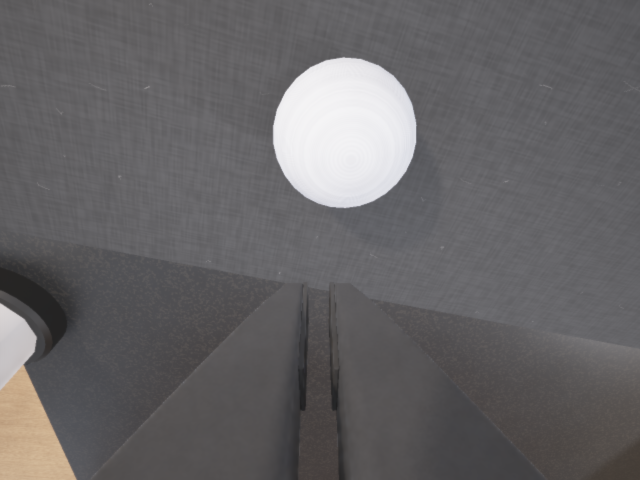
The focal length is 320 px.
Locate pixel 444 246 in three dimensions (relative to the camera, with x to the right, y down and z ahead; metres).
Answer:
(0.089, 0.005, 0.227)

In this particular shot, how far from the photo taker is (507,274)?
9.49 inches

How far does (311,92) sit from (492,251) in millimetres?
179

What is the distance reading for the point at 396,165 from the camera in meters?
0.133

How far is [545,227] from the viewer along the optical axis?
8.66 inches

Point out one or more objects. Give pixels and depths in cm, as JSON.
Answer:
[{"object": "ball", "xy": [344, 132], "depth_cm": 12.0}]

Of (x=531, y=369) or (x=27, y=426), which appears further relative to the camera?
(x=27, y=426)

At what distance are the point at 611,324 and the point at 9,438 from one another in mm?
2256

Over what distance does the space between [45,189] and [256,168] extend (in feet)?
0.436

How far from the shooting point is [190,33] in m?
0.157

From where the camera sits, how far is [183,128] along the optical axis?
0.181 m

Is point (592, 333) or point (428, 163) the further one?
point (592, 333)

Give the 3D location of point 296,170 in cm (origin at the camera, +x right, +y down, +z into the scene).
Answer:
(-1.0, -3.0, 13.5)

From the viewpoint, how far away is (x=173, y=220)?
0.211m

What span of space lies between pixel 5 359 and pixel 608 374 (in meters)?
0.504

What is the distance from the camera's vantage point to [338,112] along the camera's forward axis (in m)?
0.119

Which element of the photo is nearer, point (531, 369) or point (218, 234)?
point (218, 234)

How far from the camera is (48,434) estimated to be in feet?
4.834
